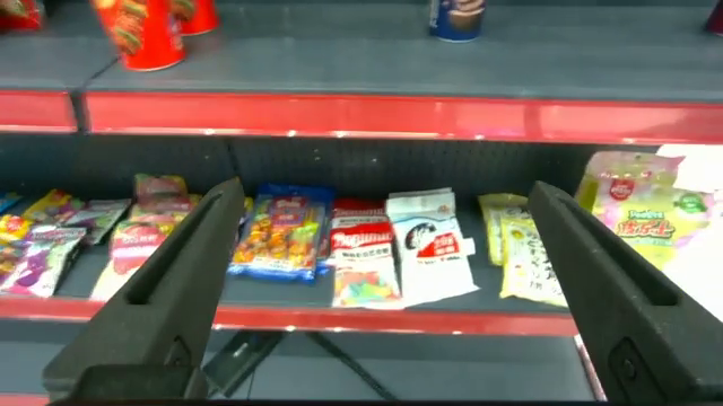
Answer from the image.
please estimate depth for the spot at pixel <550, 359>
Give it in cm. 97.9 cm
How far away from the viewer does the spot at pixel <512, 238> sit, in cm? 72.7 cm
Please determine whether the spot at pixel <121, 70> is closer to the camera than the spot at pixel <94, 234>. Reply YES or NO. YES
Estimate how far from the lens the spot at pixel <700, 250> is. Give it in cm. 68.1 cm
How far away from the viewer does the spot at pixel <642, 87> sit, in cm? 36.2 cm
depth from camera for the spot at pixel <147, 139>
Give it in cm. 77.0 cm
